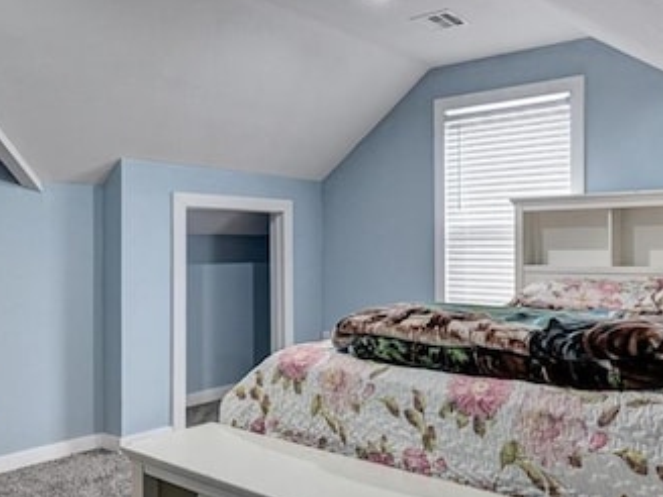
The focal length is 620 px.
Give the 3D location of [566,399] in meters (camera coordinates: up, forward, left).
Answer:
(-0.35, 1.38, -0.55)

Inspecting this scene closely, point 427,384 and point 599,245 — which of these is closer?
point 427,384

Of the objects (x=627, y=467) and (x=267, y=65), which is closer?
(x=627, y=467)

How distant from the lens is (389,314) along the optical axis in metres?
1.90

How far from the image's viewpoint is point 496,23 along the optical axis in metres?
3.34

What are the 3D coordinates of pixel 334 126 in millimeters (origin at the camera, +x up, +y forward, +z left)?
(854, 4371, -41)

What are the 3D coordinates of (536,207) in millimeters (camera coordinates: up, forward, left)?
(243, 3494, -1206)

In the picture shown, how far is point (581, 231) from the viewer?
136 inches

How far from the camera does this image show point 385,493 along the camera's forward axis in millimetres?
1467

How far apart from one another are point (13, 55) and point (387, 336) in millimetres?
2260

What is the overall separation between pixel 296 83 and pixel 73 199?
144 cm

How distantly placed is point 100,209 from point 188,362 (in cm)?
141

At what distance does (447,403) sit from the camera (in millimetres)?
1556

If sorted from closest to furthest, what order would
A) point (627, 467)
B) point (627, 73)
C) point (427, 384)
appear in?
1. point (627, 467)
2. point (427, 384)
3. point (627, 73)

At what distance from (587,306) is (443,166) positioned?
5.29 ft

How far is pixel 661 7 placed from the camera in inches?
50.0

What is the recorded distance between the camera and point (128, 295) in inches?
150

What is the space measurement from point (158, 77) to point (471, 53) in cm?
189

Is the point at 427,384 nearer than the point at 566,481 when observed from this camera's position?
No

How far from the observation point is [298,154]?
4.47 metres

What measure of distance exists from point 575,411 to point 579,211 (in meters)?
2.33

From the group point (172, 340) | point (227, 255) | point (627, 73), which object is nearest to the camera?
point (627, 73)

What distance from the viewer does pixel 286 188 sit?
15.3ft
